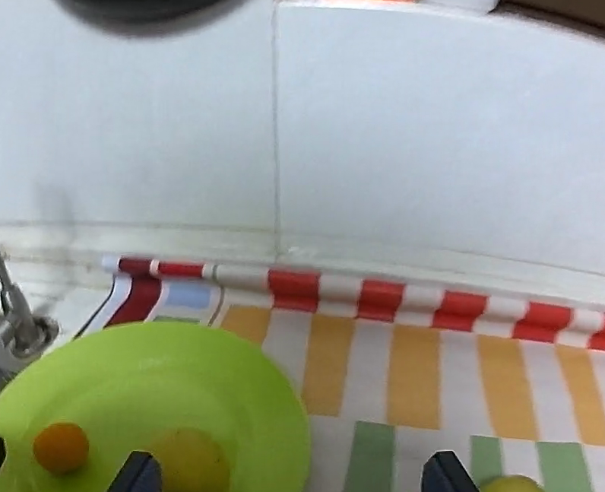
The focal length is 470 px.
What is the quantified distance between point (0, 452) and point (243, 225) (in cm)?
28.9

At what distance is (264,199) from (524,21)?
0.248 meters

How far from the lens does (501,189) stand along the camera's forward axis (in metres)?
0.336

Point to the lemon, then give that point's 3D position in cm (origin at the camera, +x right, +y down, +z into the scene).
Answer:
[194, 471], at (-5.4, 11.0, 20.8)

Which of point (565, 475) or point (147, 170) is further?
point (147, 170)

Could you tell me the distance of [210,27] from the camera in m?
0.316

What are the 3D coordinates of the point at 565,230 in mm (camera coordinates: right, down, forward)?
(212, -20, 338)

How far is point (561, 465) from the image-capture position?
249 millimetres

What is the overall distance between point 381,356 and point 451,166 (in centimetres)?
15.3

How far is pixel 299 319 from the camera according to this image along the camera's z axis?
38.4cm

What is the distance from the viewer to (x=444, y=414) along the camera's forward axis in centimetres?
29.3

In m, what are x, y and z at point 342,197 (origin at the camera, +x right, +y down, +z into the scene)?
(0.031, -0.038, 0.365)

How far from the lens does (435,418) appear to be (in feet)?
0.950

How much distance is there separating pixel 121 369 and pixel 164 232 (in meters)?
0.138

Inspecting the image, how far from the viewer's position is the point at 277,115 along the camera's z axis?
342 mm

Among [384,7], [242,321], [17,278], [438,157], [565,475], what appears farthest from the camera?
[17,278]

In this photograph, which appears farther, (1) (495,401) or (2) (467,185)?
(2) (467,185)

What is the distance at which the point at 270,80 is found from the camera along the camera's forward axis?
330 mm
